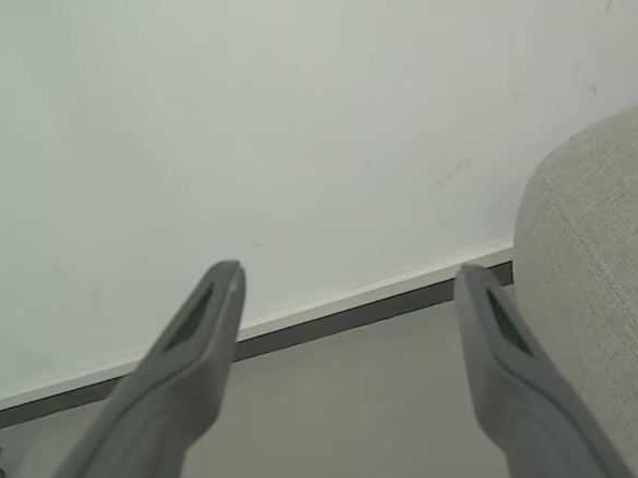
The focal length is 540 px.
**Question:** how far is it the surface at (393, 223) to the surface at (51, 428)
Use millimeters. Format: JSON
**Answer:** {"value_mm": 715}

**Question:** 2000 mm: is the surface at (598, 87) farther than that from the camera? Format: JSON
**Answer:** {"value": false}

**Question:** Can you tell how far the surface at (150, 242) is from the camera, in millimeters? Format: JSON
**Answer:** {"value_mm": 787}

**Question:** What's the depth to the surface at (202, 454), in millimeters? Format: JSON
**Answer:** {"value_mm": 780}

